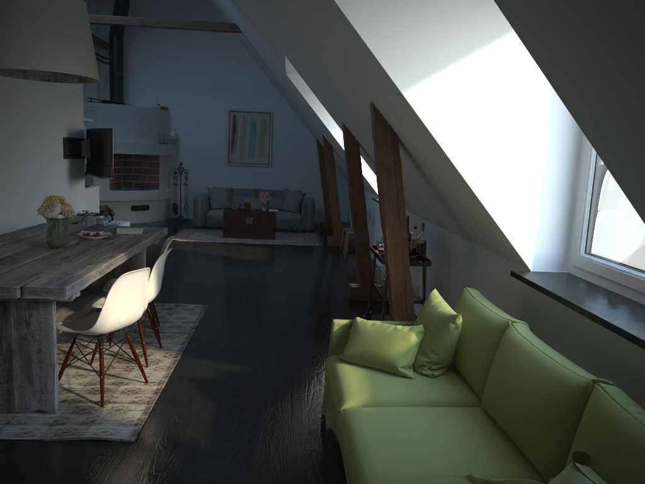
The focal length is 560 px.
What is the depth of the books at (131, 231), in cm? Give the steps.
Edge pixels: (116, 230), (143, 230)
Actual span ≈ 23.0 cm
Span in pixels = 143 − 116 = 27 px
Distance from the camera = focal length × actual span ÷ span in pixels = 560 × 23.0 ÷ 27 = 477.0 cm
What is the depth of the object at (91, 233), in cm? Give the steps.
Edge pixels: (76, 234), (106, 235)
Actual span ≈ 24.3 cm
Span in pixels = √((106 − 76)² + (235 − 234)²) = 30 px
Distance from the camera = focal length × actual span ÷ span in pixels = 560 × 24.3 ÷ 30 = 453.6 cm
